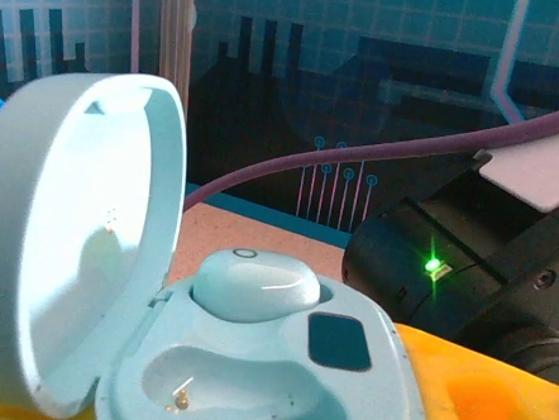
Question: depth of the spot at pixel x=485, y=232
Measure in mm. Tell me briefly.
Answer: 165 millimetres or so.

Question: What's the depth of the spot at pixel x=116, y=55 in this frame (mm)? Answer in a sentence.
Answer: It's about 715 millimetres away.

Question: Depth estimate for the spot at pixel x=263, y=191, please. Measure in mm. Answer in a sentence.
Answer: I'd estimate 848 millimetres.

